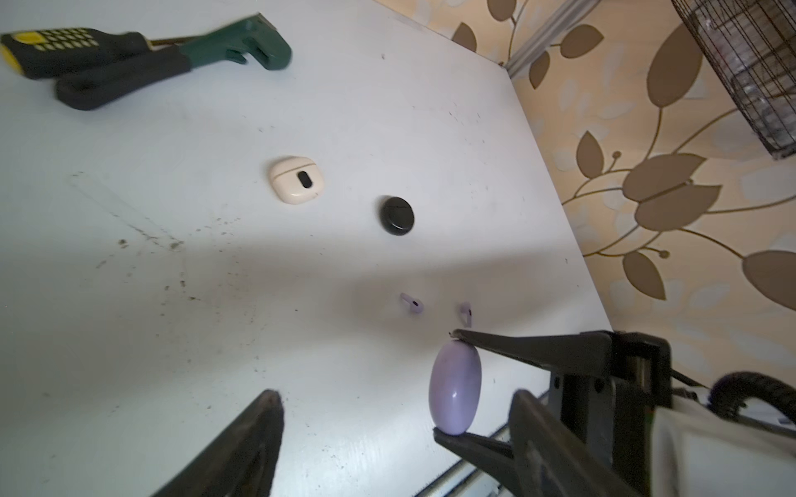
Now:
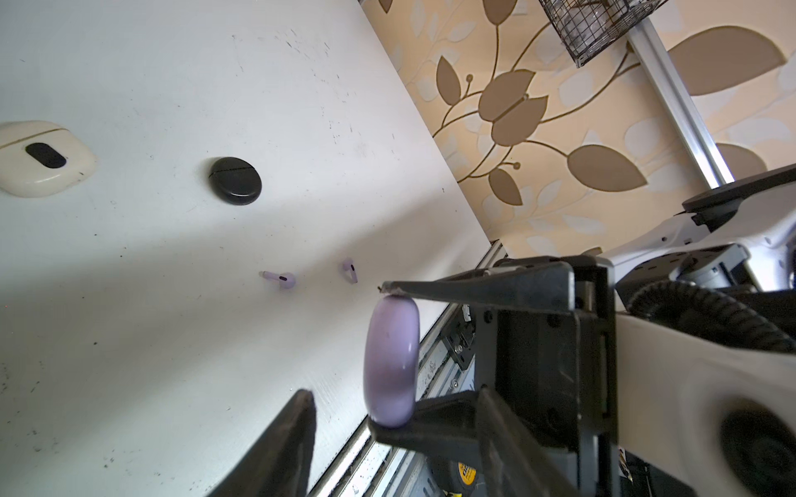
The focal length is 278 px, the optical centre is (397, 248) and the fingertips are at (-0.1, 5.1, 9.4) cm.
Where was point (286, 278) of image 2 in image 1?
[417, 304]
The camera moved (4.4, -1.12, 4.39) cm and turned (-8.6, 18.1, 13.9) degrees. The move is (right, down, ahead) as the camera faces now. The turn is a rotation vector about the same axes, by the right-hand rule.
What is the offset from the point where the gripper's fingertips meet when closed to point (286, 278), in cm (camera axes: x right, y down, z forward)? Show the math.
Match in image 1: (417, 304)
Lens distortion: small
Without the rotation = (417, 304) rotated by (8.6, -18.1, -13.9) degrees = (337, 267)
Shift in x = 337 − 286 = 51 px
Pixels from centre = 337 − 397 = -60 px
Depth = (focal length × move right − pixels from centre × move ahead) / shift = (278 × 4.4 − (-60) × 4.39) / 51 = (1223.2 − (-263.4)) / 51 = 1486.6 / 51 = 29.1 cm
Right of the camera = (x − centre x) × depth / focal length = (286 − 397) × 29.1 / 278 = -11.6 cm
Down from the camera = (y − centre y) × depth / focal length = (278 − 248) × 29.1 / 278 = 3.1 cm
From the fingertips = (right, down, depth) − fingertips = (-11.6, 3.1, 29.1) − (-0.1, 5.1, 9.4) = (-11.5, -2.0, 19.7) cm
Between the fingers? no
